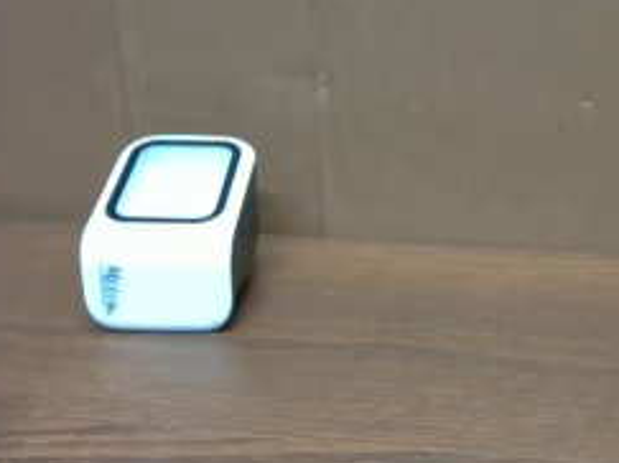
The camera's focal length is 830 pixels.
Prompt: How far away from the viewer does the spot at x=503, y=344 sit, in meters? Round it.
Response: 0.49 meters

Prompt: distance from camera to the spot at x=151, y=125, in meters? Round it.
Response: 0.68 meters

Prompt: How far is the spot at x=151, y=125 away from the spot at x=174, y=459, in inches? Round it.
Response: 13 inches

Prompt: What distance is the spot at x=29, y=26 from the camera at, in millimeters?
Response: 673 millimeters

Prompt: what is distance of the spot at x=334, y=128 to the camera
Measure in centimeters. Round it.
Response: 63 centimeters

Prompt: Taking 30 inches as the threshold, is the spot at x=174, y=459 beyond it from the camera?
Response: Nope

